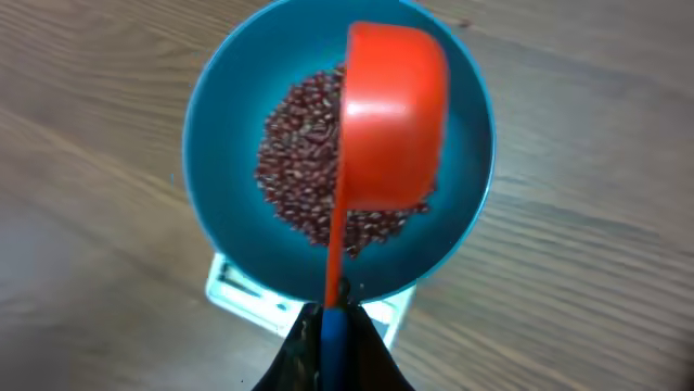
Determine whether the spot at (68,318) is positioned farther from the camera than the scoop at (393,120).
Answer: Yes.
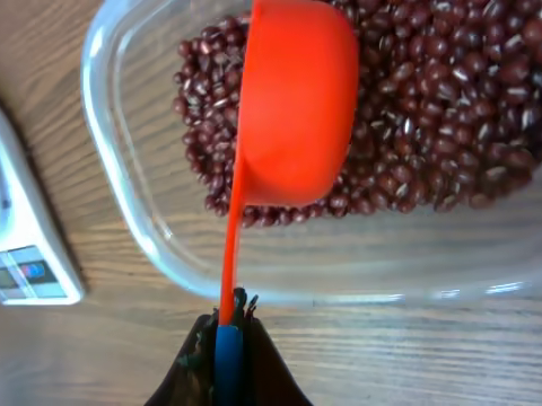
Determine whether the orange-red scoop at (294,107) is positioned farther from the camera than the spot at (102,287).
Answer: No.
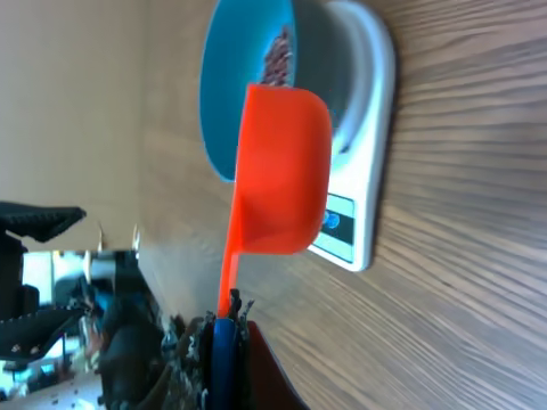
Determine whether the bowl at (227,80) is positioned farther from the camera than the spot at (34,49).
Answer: No.
